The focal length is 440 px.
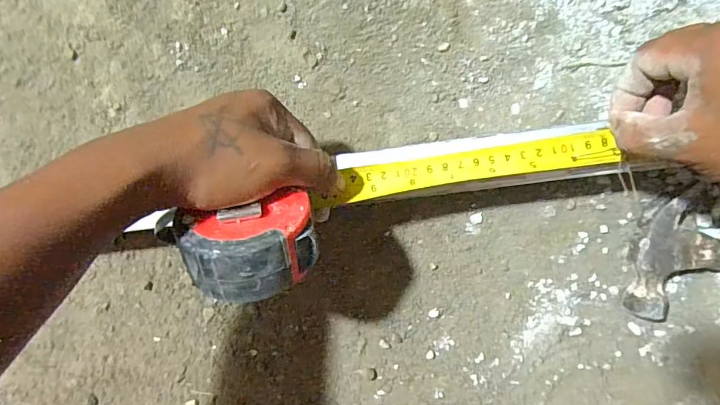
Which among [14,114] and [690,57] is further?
[14,114]

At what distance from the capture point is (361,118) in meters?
0.332

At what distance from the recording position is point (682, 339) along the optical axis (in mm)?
328

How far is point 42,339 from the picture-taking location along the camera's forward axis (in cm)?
39.0

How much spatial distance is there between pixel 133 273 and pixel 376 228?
208 millimetres

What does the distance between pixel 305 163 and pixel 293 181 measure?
0.012 metres

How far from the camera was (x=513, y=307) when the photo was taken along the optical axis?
1.113 ft

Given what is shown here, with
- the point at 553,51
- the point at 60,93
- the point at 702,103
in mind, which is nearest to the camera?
the point at 702,103

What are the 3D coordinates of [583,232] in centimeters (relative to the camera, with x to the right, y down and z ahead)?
(16.4, 2.2, 32.6)

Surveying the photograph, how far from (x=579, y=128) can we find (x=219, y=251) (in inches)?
9.03

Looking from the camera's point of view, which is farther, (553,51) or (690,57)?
(553,51)

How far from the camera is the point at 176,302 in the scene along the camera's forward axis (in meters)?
0.369

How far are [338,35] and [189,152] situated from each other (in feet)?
0.543

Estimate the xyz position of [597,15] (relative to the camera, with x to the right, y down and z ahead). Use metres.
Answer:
(0.164, -0.129, 0.306)

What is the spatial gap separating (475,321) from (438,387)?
62 millimetres

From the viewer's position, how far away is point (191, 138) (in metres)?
0.215

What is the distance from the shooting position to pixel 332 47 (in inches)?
12.94

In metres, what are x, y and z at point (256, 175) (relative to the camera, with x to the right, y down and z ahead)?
(-0.053, -0.014, 0.225)

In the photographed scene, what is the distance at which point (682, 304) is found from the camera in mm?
325

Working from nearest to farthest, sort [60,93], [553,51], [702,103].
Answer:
[702,103] < [553,51] < [60,93]

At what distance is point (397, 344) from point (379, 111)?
18.2 centimetres

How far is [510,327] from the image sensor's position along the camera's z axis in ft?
1.120
